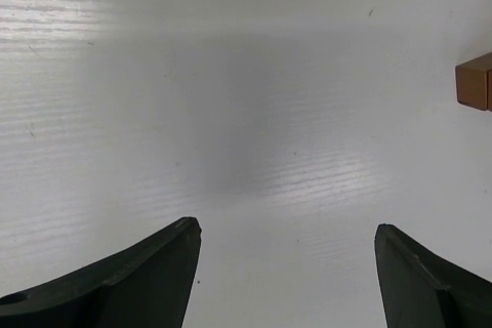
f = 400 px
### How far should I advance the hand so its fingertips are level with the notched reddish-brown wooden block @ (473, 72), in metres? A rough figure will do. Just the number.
0.17

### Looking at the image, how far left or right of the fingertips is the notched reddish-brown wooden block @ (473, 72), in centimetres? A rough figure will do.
right: 13

